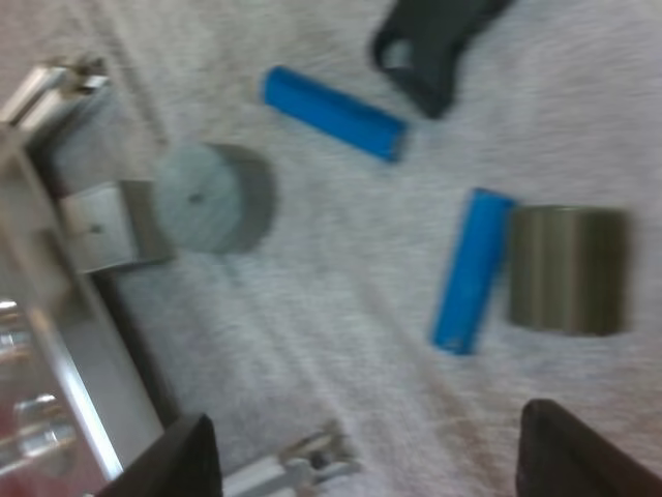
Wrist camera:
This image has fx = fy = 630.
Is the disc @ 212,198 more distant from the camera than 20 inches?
no
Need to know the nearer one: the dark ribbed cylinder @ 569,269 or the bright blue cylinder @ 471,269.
the dark ribbed cylinder
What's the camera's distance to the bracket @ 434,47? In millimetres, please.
The depth is 235 millimetres.
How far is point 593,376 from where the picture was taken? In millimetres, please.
About 236 millimetres from the camera.
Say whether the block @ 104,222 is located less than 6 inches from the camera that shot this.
no
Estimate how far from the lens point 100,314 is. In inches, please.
It's 12.6 inches away.
